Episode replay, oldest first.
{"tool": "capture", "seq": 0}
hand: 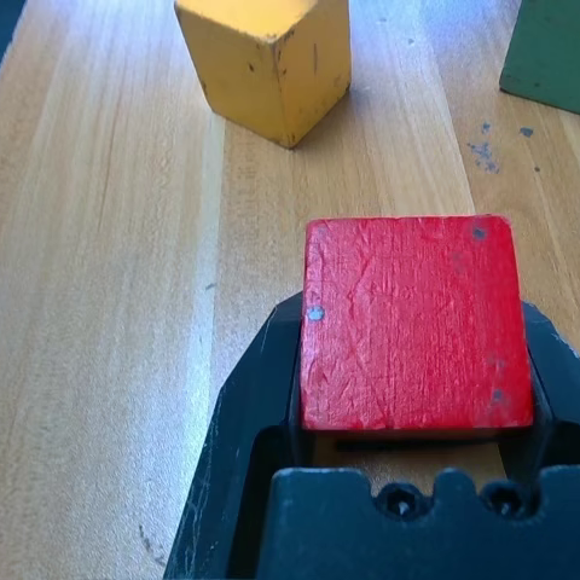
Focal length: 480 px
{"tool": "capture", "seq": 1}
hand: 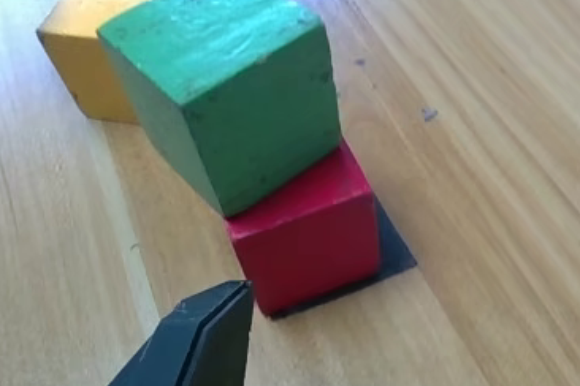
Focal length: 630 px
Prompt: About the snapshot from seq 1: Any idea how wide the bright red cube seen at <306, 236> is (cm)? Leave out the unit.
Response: 4.1

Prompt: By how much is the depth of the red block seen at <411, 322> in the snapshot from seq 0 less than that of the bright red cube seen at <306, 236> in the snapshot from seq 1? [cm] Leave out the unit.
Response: 8.8

